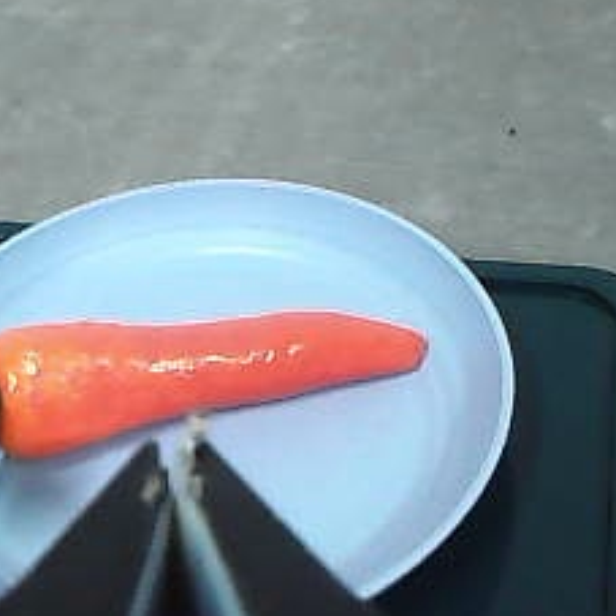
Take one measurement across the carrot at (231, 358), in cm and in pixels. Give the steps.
Real span ≈ 13.2 cm
Opposite edges: (0, 397), (412, 328)
Span in pixels = √((412 − 0)² + (397 − 328)²) = 418 px
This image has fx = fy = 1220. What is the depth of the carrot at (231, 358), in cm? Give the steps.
Depth = focal length × real span / span in pixels = 1220 × 13.2 / 418 = 38.5 cm
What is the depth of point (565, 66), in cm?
52.9
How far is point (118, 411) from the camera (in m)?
0.372
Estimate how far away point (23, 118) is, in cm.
56.2
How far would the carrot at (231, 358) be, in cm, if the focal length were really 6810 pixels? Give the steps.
Depth = focal length × real span / span in pixels = 6810 × 13.2 / 418 = 215.1 cm
